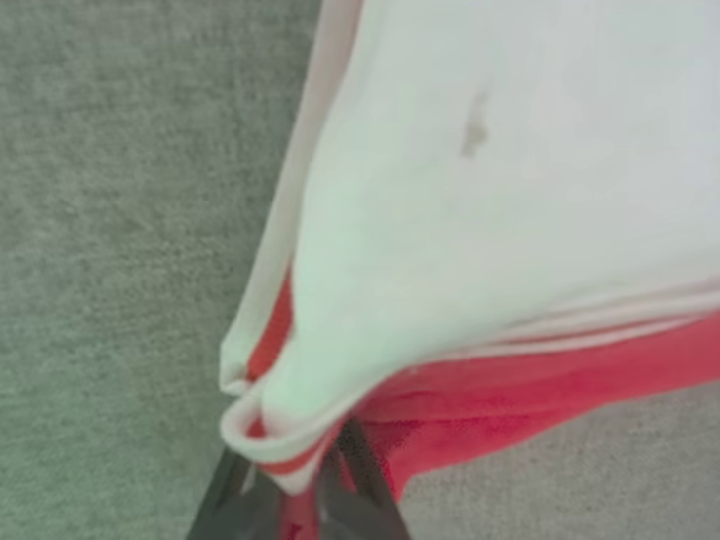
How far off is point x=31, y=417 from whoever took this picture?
8.1 cm

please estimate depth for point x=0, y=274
7.3 cm

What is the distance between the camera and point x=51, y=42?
6.6 cm

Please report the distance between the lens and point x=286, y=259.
8.0 cm

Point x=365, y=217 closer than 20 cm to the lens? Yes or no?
Yes

